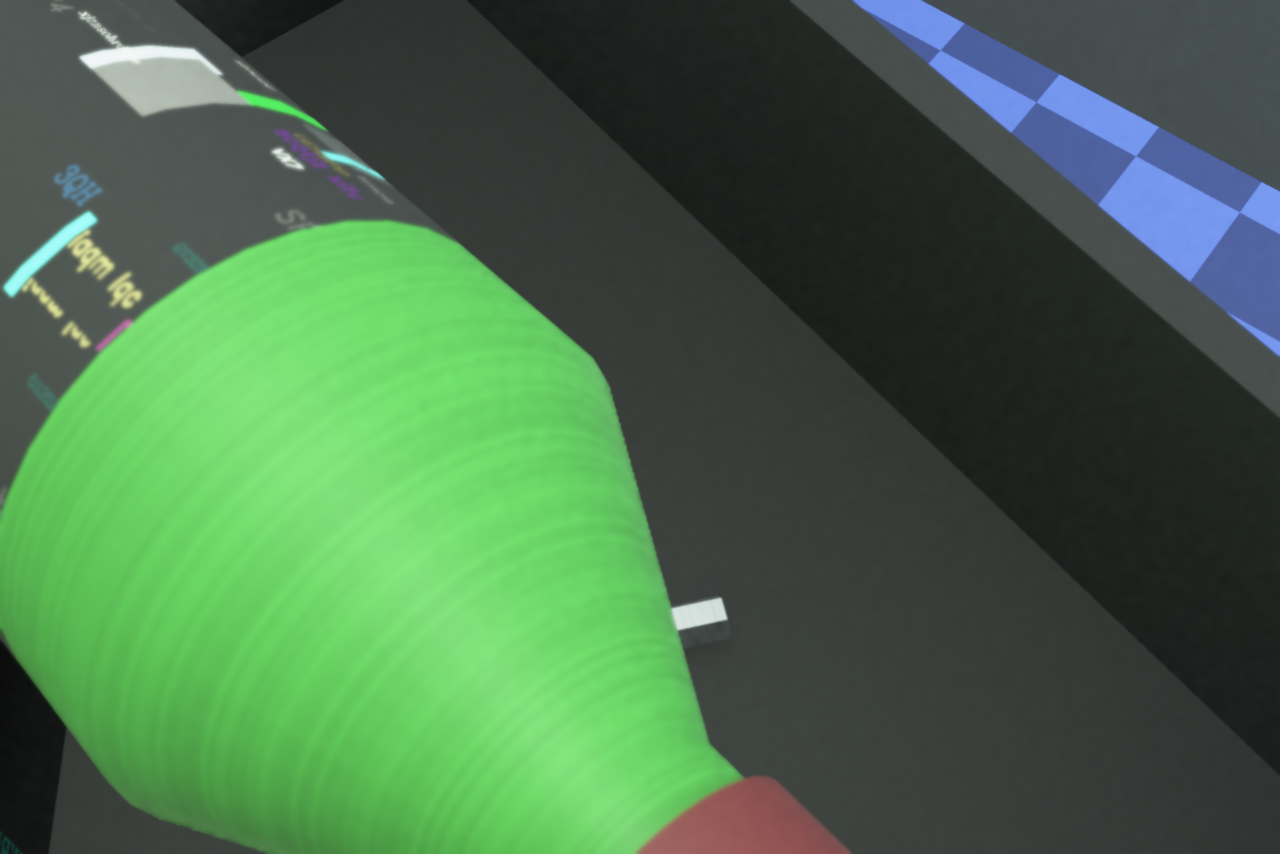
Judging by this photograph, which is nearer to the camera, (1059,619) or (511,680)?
(511,680)

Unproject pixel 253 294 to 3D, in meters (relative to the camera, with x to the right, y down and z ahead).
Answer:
(-0.039, -0.013, 0.171)

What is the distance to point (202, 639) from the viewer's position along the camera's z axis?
0.161 meters

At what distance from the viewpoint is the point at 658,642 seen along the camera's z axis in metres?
0.170

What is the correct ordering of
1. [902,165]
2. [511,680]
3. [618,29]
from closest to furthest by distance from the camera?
[511,680], [902,165], [618,29]

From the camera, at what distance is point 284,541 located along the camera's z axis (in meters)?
0.159

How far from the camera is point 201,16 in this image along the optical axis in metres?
0.334

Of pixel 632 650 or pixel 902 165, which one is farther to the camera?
pixel 902 165

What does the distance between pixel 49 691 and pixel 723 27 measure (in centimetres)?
16.0

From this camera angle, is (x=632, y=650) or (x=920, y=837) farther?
(x=920, y=837)

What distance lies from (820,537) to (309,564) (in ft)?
0.495

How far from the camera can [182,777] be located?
169 millimetres

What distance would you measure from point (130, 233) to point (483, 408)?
0.042 metres

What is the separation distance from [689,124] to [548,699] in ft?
0.567

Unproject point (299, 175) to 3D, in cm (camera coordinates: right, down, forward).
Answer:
(-3.7, -2.8, 18.8)

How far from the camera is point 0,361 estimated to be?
6.90 inches

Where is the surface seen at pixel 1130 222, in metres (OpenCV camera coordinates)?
(0.097, -0.040, 0.336)

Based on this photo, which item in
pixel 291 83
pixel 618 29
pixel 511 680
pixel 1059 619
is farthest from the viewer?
pixel 291 83

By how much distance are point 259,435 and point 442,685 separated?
0.095 ft

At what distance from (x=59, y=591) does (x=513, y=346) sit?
0.051 metres

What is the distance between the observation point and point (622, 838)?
15.5 centimetres

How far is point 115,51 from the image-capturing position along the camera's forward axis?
7.86 inches

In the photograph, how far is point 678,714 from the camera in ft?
0.547
